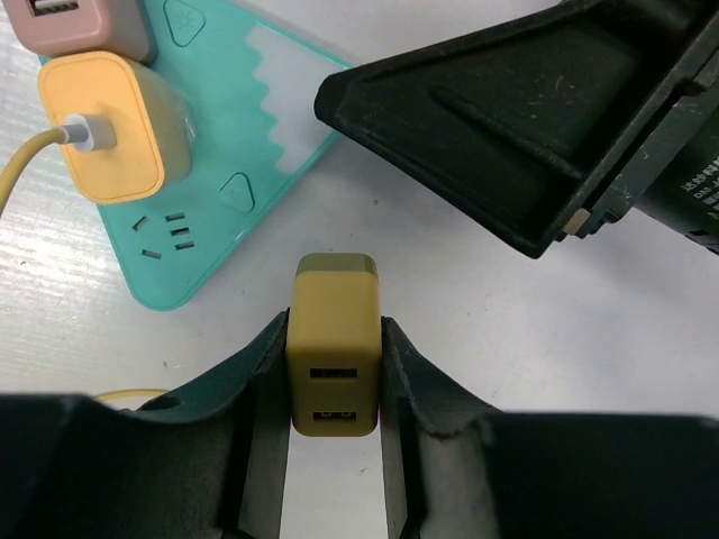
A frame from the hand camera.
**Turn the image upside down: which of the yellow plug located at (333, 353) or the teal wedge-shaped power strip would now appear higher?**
The yellow plug

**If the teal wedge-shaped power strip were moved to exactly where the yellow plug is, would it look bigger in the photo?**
Yes

